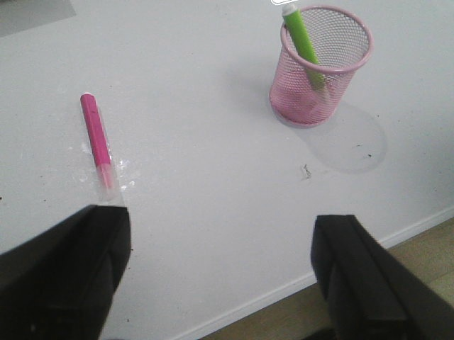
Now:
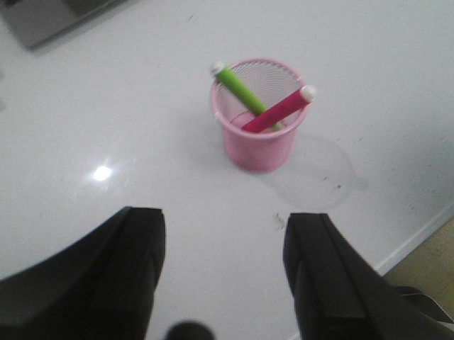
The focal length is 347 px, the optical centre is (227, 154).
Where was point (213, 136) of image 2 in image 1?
[260, 85]
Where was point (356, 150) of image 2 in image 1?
[392, 129]
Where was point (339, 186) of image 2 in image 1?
[369, 156]
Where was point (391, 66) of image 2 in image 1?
[439, 67]
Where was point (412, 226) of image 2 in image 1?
[432, 206]
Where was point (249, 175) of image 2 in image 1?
[286, 126]
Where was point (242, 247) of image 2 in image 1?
[266, 185]
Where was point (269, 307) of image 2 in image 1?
[280, 243]
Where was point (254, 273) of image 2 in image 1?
[273, 210]
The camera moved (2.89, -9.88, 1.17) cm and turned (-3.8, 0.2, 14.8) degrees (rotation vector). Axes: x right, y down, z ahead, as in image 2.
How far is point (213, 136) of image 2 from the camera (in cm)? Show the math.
Match in image 1: (260, 85)
Lens distortion: small
Corrected for the turn = (260, 85) rotated by (3.8, -0.2, -14.8) degrees = (237, 55)
Disparity in y = 55 − 136 = -81 px
Pixels from centre = 55 − 154 = -99 px
Depth = (focal length × move down − pixels from centre × move ahead) ÷ disparity = (347 × (-9.88) − (-99) × 1.17) ÷ (-81) = (-3428.36 − (-115.83)) ÷ (-81) = -3312.53 ÷ (-81) = 40.9 cm
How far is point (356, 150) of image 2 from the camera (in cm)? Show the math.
Match in image 1: (392, 129)
Lens distortion: small
Corrected for the turn = (392, 129) rotated by (3.8, -0.2, -14.8) degrees = (377, 64)
Disparity in y = 64 − 150 = -86 px
Pixels from centre = 64 − 154 = -90 px
Depth = (focal length × move down − pixels from centre × move ahead) ÷ disparity = (347 × (-9.88) − (-90) × 1.17) ÷ (-86) = (-3428.36 − (-105.3)) ÷ (-86) = -3323.06 ÷ (-86) = 38.6 cm
